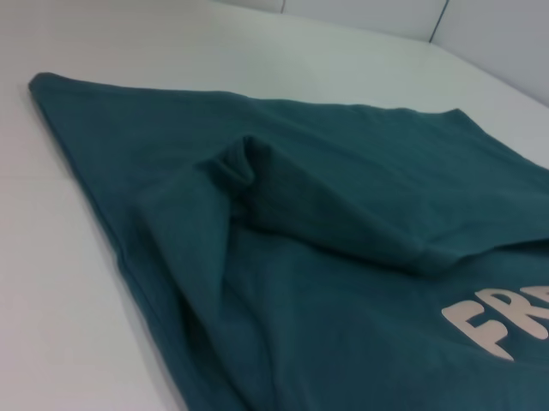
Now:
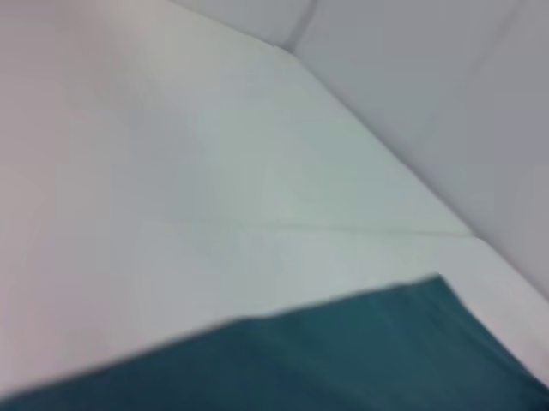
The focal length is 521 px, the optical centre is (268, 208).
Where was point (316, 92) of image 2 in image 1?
[467, 71]
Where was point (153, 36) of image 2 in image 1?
[289, 43]
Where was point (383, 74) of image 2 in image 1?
[542, 36]
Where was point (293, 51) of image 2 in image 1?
[434, 41]
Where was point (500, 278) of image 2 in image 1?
out of view
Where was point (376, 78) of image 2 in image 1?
[534, 43]
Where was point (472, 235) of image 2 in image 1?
out of view
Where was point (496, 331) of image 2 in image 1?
out of view
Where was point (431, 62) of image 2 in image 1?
out of view
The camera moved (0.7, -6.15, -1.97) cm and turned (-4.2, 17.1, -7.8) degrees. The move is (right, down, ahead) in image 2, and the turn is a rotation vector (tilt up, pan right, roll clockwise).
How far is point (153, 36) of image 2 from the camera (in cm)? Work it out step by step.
Same point in image 1: (289, 43)
Lens distortion: small
With the camera's turn undone = (289, 43) rotated by (4.2, -17.1, 7.8) degrees = (156, -12)
Shift in y = -12 − 36 = -48 px
Pixels from centre = -12 − 208 = -220 px
Depth = (focal length × move down − pixels from centre × move ahead) / shift = (521 × (-6.15) − (-220) × (-1.97)) / (-48) = (-3204.15 − 433.4) / (-48) = -3637.55 / (-48) = 75.8 cm
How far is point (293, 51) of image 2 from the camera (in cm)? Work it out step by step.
Same point in image 1: (434, 41)
Lens distortion: small
With the camera's turn undone = (434, 41) rotated by (4.2, -17.1, 7.8) degrees = (298, 21)
Shift in y = 21 − 51 = -30 px
Pixels from centre = 21 − 208 = -187 px
Depth = (focal length × move down − pixels from centre × move ahead) / shift = (521 × (-6.15) − (-187) × (-1.97)) / (-30) = (-3204.15 − 368.39) / (-30) = -3572.54 / (-30) = 119.1 cm
